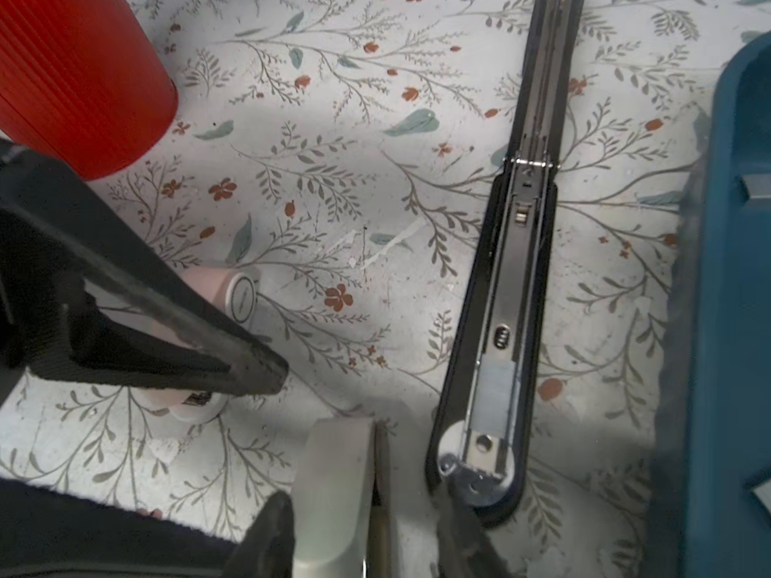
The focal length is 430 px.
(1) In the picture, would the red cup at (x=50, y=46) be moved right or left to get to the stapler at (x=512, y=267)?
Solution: Right
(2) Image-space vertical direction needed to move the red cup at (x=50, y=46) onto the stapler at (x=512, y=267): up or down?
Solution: Down
